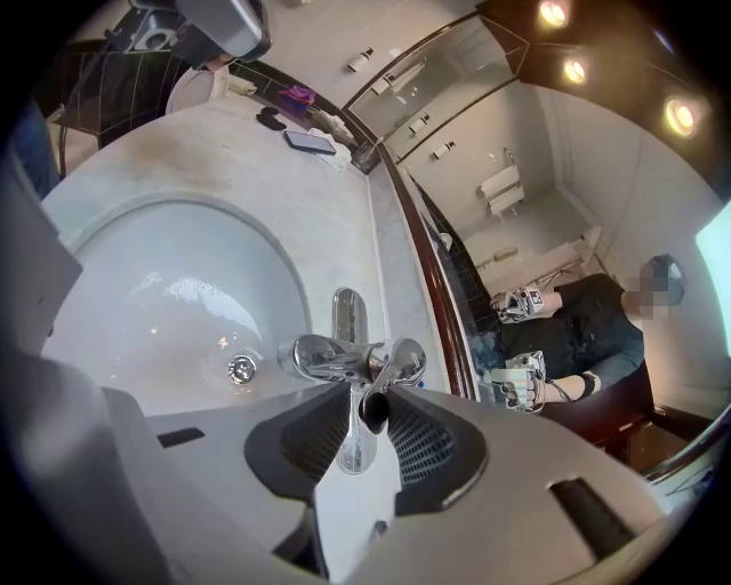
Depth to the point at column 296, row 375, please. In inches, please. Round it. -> approx. 4 inches
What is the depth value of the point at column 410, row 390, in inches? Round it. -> approx. 4 inches
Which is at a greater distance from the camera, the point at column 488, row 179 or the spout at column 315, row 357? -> the point at column 488, row 179
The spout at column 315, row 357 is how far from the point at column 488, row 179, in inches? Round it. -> approx. 66 inches
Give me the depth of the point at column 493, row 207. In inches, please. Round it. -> approx. 49 inches
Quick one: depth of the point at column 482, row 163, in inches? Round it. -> approx. 39 inches
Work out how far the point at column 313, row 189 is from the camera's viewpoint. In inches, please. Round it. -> approx. 14 inches
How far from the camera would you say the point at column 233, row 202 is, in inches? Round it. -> approx. 8 inches
